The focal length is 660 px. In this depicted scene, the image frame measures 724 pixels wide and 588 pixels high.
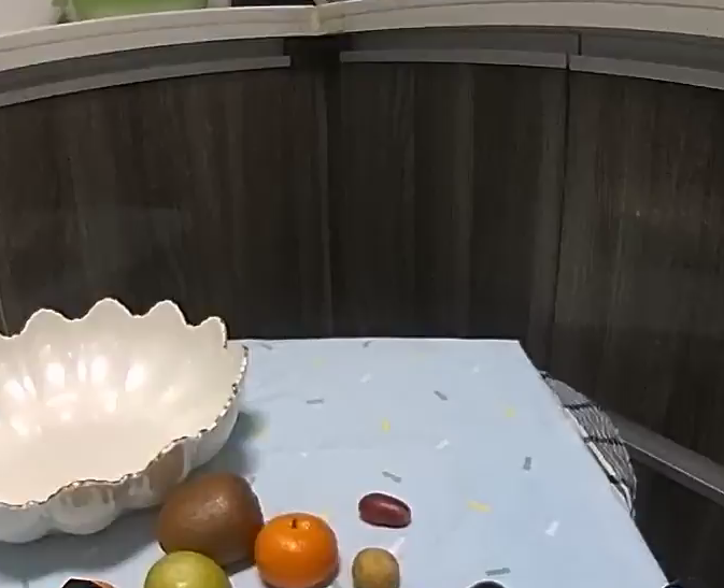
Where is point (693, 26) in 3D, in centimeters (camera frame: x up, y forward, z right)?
(20.6, 41.8, 23.8)

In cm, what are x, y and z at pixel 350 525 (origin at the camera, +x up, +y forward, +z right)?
(-14.3, 39.5, -0.8)

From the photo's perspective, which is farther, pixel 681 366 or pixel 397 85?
pixel 397 85

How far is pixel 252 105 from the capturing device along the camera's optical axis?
801 mm

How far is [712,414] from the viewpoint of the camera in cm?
50.0

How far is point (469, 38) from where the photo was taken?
631 mm

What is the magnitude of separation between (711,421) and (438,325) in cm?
35.0

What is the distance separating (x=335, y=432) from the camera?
1.634ft

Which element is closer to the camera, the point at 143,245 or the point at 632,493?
the point at 632,493

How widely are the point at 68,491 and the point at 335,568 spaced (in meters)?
0.158

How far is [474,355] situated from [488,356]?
13 millimetres

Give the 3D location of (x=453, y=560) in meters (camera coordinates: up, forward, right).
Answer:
(-0.153, 0.359, 0.053)

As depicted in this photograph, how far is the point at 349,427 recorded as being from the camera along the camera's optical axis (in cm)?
50.5

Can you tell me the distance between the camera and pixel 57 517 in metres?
0.336

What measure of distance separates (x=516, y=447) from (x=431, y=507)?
0.090m

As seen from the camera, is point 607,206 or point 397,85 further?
point 397,85

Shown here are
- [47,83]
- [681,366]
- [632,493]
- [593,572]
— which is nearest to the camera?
[593,572]

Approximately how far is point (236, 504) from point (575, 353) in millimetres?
384

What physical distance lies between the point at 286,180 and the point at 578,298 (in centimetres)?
42.5

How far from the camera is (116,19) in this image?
64.9cm

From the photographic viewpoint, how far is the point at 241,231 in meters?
0.841

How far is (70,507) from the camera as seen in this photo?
334 mm

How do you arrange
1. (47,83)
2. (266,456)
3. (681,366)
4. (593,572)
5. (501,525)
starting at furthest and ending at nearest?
1. (47,83)
2. (681,366)
3. (266,456)
4. (501,525)
5. (593,572)
